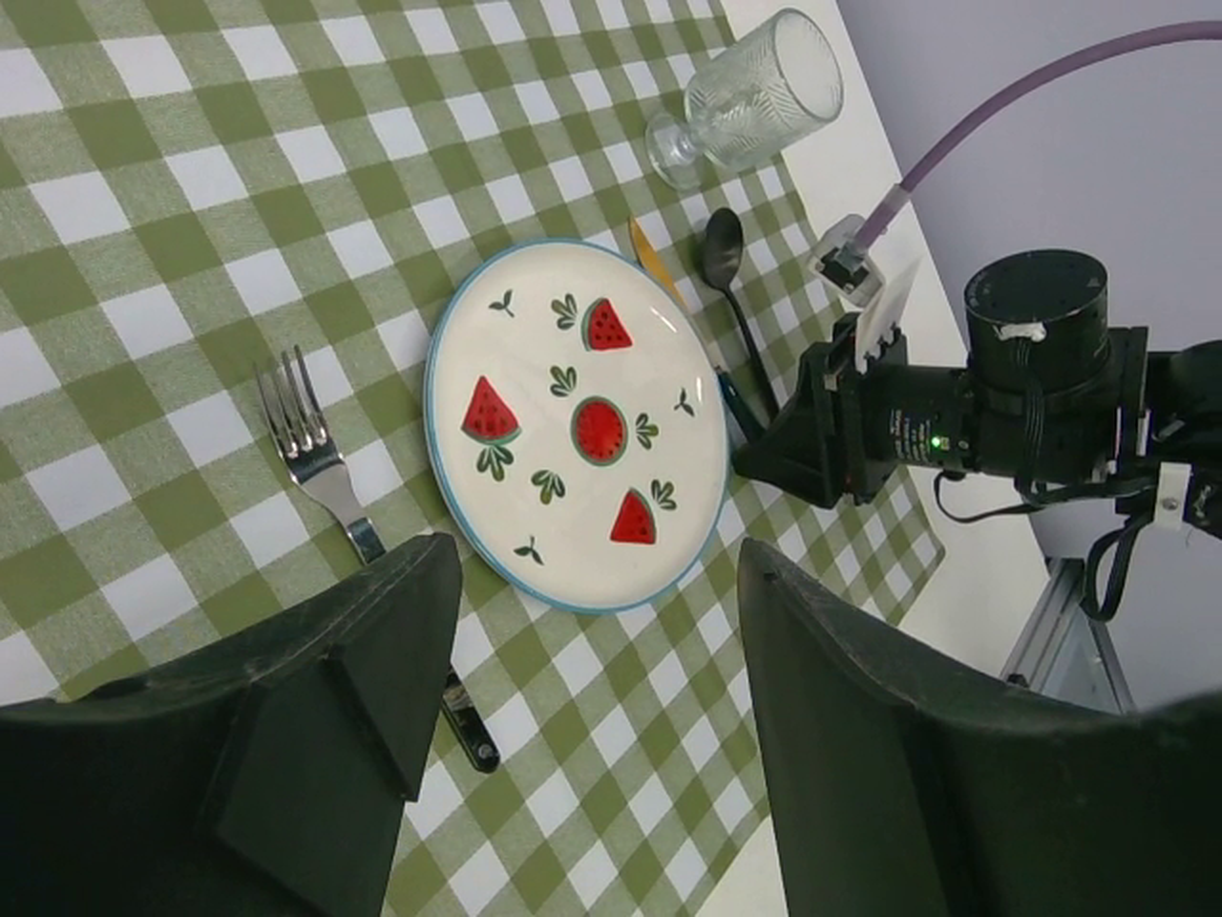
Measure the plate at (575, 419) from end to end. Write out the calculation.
Actual size: about 20.4 cm
Edge pixels: (576, 241), (576, 610)
Apparent size = 610 - 241 = 369 px
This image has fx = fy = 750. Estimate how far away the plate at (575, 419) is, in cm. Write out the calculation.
Distance from the camera = focal length * actual size / apparent size = 750 * 20.4 / 369 = 41.5 cm
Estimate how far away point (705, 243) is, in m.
0.501
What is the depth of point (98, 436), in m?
0.278
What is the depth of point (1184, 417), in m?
0.328
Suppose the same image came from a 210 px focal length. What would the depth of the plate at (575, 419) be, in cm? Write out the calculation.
Distance from the camera = focal length * actual size / apparent size = 210 * 20.4 / 369 = 11.6 cm
